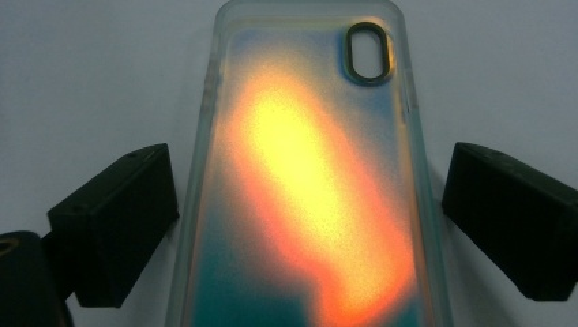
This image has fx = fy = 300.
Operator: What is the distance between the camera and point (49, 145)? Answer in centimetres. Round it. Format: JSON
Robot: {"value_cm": 10}
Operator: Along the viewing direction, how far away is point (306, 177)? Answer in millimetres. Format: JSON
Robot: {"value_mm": 100}
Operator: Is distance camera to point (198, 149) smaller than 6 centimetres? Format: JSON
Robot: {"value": false}
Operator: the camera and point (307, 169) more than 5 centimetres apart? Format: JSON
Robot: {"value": true}
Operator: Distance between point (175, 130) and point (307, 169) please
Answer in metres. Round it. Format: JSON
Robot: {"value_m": 0.05}
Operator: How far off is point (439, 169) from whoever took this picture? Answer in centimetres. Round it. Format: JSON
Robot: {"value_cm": 10}
